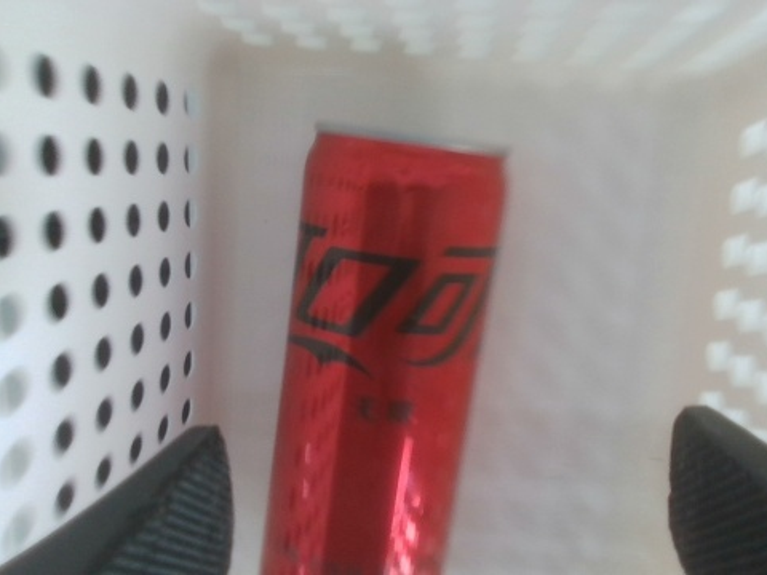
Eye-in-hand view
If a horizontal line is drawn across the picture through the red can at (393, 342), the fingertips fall below it.
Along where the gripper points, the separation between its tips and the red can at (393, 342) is 73 mm.
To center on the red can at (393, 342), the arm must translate left.
